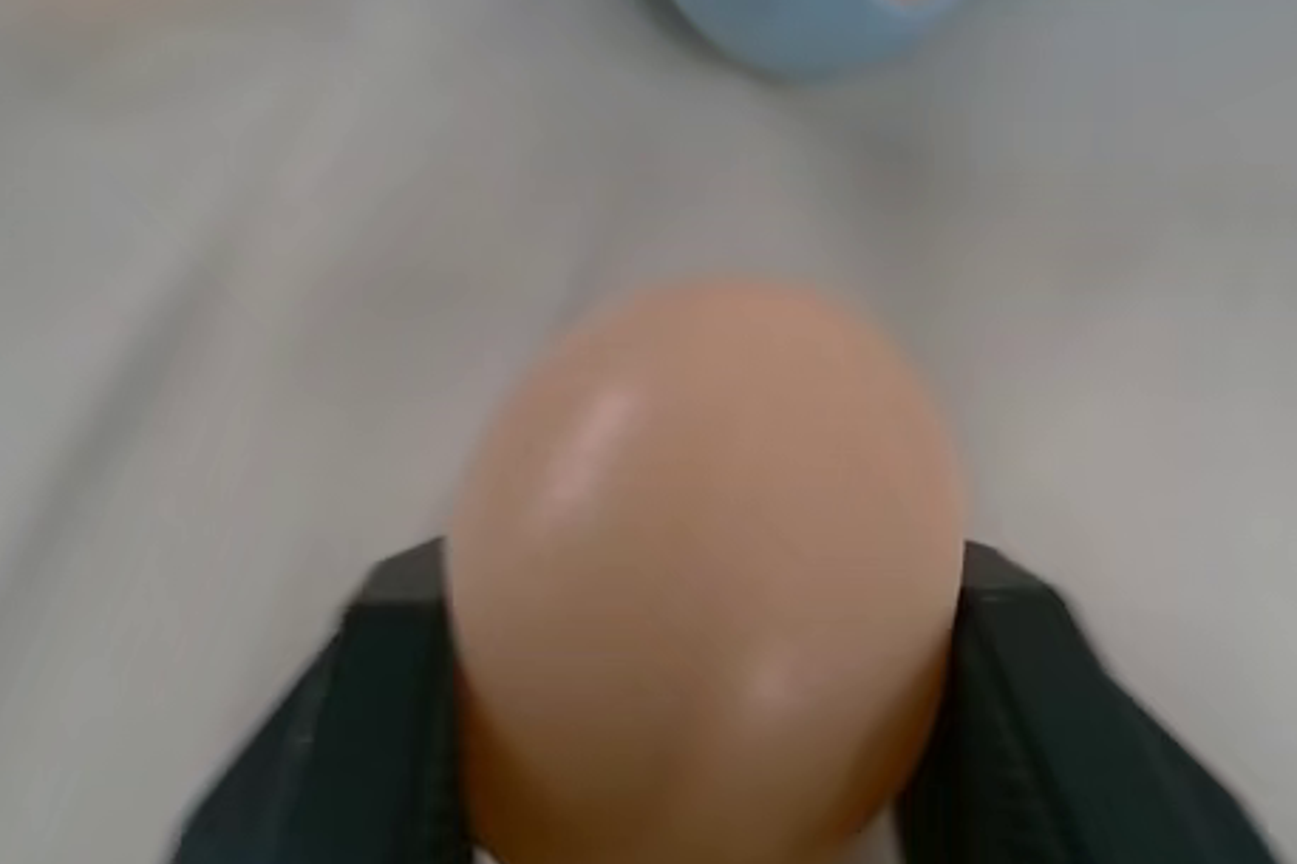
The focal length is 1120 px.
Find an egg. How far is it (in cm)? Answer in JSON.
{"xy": [709, 599], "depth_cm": 6.9}
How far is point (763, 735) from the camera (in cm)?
6.9
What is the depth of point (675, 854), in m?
0.07
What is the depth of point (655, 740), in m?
0.07
